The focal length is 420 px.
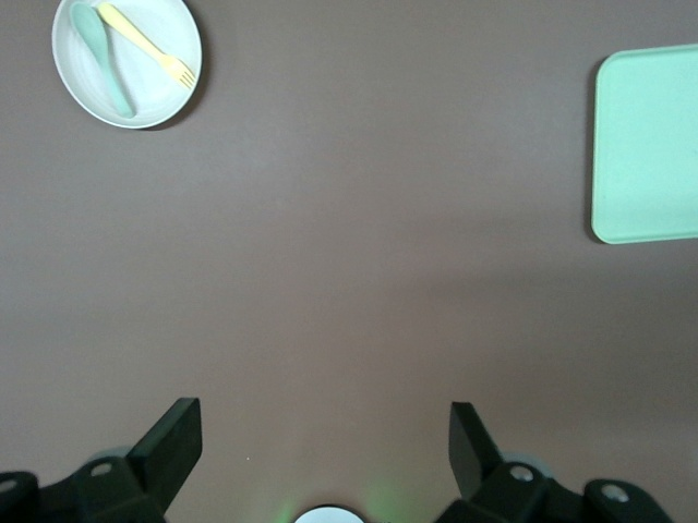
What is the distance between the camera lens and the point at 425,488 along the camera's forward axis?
71.1cm

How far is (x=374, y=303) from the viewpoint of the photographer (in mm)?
652

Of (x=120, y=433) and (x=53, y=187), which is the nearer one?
(x=53, y=187)

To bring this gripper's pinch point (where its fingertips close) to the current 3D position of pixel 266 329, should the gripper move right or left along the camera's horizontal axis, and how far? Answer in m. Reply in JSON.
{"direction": "left", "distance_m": 0.124}

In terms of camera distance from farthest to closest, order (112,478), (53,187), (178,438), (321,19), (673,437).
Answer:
(673,437) → (53,187) → (321,19) → (178,438) → (112,478)

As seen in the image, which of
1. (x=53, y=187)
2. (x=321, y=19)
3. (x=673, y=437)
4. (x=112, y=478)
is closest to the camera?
(x=112, y=478)

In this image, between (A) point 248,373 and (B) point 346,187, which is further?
(A) point 248,373

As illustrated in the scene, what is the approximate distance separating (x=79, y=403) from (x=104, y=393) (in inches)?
1.86

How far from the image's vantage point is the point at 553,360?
66.7cm

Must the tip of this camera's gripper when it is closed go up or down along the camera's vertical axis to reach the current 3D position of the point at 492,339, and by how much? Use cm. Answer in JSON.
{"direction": "down", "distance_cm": 5.3}

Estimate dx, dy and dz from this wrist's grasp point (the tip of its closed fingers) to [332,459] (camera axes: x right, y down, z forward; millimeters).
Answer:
(-24, 260, 539)

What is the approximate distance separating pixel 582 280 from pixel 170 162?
0.642 m

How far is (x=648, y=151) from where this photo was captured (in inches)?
23.70

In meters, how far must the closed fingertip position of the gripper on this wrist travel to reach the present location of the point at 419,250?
0.492

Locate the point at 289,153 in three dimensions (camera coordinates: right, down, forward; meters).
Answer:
(-0.091, -0.164, 0.610)

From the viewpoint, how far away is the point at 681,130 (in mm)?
594

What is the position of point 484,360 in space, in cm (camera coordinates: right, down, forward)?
(21.0, 14.9, 66.8)

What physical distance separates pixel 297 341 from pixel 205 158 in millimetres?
307

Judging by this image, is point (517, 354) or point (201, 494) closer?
point (517, 354)

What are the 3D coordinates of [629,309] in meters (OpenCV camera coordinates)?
(0.431, 0.068, 0.651)

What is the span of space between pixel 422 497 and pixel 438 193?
51.0 centimetres

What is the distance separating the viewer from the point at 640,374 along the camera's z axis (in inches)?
26.40

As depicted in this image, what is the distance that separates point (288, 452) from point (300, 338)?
0.203 metres

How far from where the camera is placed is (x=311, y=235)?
0.633m

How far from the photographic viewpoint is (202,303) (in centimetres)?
65.4

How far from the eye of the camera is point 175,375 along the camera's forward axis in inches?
26.64

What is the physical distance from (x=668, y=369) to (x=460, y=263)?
1.252 feet
